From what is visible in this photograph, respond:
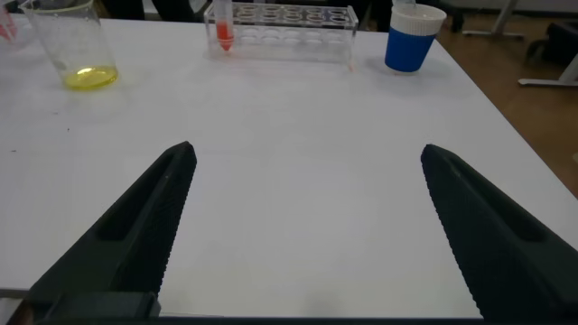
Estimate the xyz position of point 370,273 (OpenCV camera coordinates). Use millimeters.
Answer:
(68, 87, 236)

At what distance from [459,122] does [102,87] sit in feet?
1.653

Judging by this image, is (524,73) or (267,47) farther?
(524,73)

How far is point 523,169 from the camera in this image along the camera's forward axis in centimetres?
32.8

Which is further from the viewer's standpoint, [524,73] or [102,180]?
[524,73]

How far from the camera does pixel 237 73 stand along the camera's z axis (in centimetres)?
46.6

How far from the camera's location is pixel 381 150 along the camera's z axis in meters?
0.343

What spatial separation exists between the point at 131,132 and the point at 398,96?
0.368 meters

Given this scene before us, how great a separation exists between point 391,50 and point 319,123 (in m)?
0.205

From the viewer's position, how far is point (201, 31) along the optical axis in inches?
23.16

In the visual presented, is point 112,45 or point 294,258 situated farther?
point 112,45

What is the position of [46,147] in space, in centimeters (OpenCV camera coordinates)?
(-27.1, -2.0, 32.7)

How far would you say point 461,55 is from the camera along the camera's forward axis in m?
2.321

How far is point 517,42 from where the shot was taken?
8.388 ft

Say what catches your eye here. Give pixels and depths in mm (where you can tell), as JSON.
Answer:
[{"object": "orange-red tube", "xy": [222, 32], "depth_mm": 479}, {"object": "beaker", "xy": [78, 50]}, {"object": "blue-and-white paper cup", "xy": [411, 36], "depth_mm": 431}]

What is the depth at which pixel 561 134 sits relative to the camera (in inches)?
62.88

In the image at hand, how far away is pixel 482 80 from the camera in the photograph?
2017 millimetres

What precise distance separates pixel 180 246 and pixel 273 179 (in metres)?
0.111
